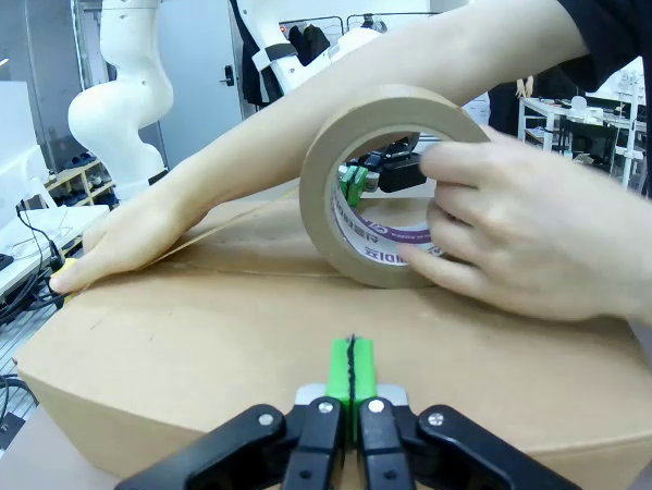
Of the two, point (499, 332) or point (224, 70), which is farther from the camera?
point (224, 70)

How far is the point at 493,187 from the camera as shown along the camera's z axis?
0.165 m

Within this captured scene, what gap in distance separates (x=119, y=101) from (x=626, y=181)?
2.918 metres

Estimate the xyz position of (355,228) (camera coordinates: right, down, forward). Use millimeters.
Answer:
(18, -10, 232)

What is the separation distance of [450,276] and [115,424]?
0.188 metres

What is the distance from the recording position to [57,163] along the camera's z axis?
275.5 centimetres

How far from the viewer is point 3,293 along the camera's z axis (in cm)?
64.9

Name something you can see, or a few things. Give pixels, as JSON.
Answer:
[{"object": "tape roll", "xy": [391, 184]}]

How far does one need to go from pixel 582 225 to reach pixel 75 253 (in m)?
1.066

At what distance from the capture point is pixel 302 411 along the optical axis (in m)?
0.119

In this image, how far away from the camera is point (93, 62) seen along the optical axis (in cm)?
296.3

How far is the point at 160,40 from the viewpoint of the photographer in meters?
3.412

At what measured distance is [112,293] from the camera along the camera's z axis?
0.243m

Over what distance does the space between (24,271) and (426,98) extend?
3.050ft

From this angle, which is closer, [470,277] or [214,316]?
[470,277]

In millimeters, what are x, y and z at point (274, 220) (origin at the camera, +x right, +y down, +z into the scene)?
(-45, -21, 337)

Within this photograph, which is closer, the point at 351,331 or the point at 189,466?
the point at 189,466

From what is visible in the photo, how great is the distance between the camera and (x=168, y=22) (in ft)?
10.892
